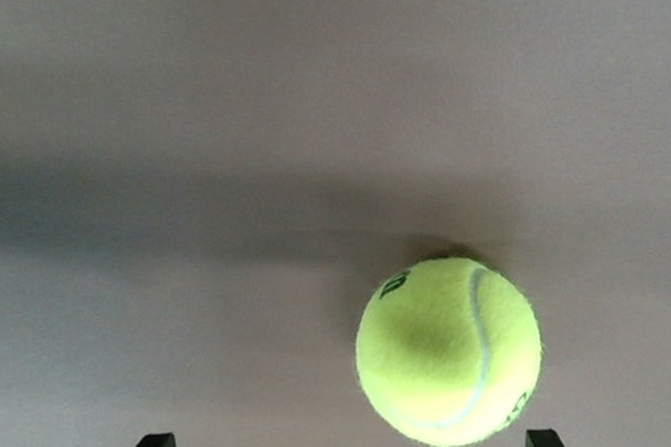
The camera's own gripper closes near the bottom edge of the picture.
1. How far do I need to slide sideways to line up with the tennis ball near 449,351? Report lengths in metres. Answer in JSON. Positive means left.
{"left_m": -0.029}
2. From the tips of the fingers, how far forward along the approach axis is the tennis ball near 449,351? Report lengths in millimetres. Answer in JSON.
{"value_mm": 25}
